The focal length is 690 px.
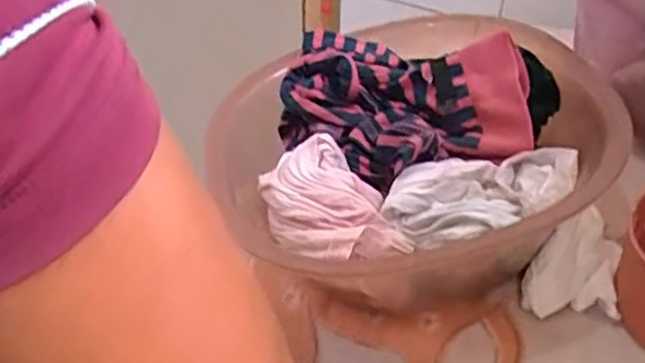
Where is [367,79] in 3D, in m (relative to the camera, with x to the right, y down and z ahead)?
(0.036, -0.080, 0.546)

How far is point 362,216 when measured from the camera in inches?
18.94

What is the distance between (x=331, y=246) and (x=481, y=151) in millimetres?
136

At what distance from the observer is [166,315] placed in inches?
7.76

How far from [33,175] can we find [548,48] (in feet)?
1.464

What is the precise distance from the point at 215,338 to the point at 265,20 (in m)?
0.961

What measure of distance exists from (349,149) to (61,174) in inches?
14.26

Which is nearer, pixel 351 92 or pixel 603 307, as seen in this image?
pixel 603 307

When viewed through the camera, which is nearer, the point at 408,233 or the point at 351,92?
the point at 408,233

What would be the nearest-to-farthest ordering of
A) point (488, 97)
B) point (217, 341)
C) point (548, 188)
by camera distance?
1. point (217, 341)
2. point (548, 188)
3. point (488, 97)

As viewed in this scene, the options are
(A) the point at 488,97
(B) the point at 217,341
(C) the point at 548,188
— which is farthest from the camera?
(A) the point at 488,97

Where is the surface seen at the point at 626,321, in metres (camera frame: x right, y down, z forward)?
(0.198, 0.091, 0.455)

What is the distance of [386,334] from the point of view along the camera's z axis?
50.2cm

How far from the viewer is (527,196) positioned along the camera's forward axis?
0.469 m

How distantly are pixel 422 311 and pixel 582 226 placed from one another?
12.7 centimetres

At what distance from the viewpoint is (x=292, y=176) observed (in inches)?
19.83

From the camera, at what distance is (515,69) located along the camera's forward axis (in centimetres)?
51.0

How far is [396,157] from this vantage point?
499 mm

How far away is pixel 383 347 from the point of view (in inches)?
19.80

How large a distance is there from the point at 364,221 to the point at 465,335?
4.22 inches

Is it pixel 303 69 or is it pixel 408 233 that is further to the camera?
pixel 303 69

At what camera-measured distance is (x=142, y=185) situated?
20.0cm

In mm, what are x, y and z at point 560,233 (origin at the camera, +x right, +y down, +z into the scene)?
(169, 37, 495)
